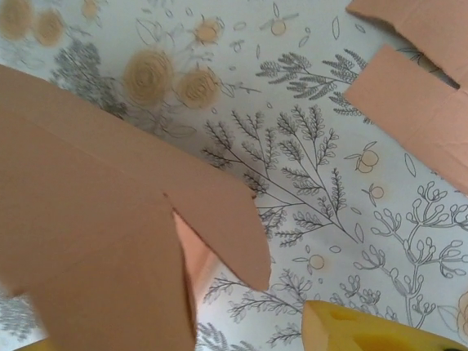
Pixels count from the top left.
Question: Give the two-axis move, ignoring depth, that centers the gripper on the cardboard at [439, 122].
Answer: right by 4.3 inches / up by 1.4 inches

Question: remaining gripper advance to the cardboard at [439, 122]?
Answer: about 3.8 inches

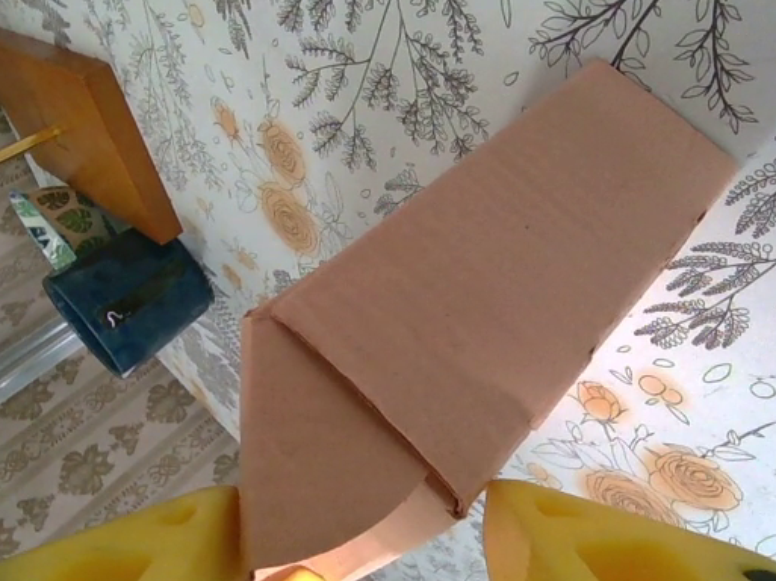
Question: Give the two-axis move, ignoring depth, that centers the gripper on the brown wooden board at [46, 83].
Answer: left by 7.7 inches / up by 1.3 inches

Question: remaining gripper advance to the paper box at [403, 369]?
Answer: about 0.3 inches

